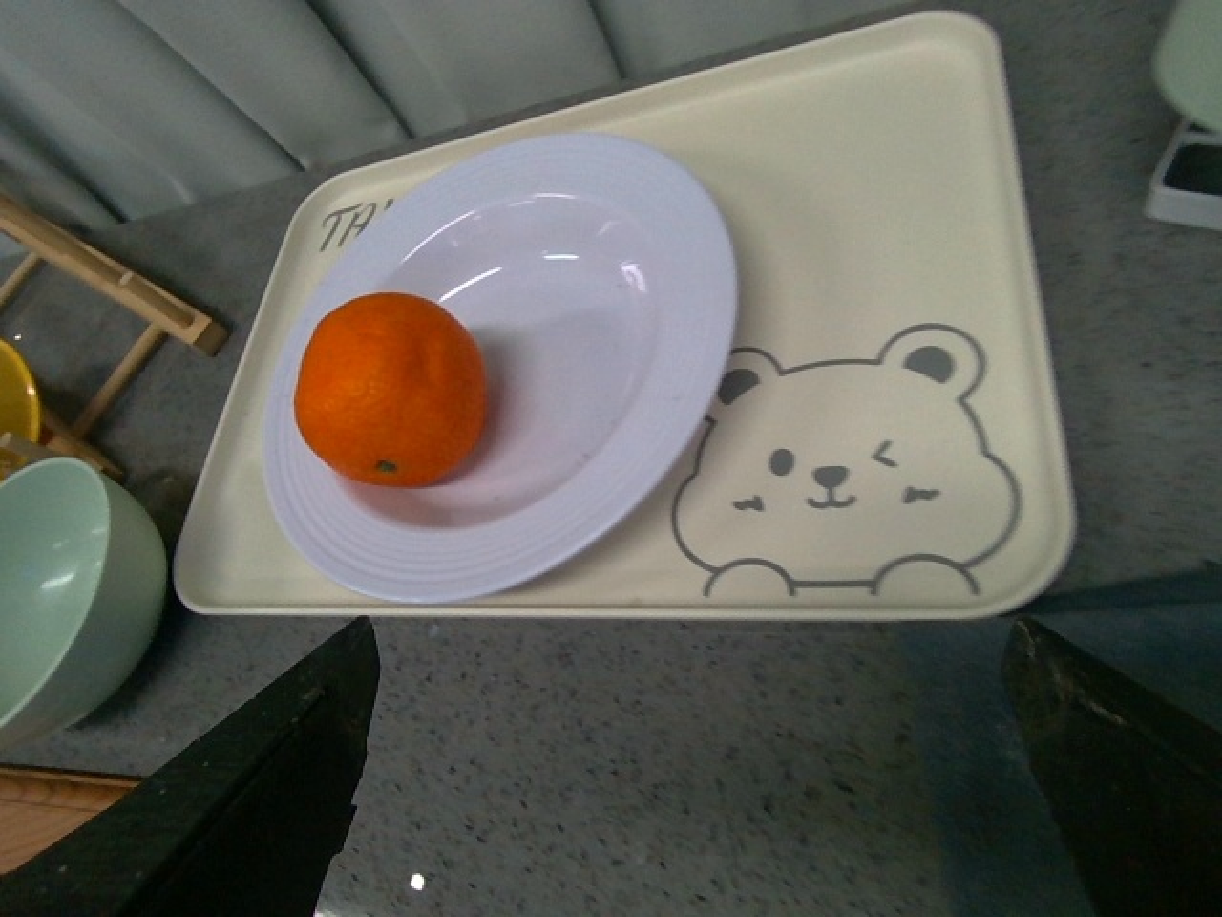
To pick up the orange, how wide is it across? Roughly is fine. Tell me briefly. It's about 72 mm across.
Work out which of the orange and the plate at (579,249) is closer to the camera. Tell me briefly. Closer: the orange
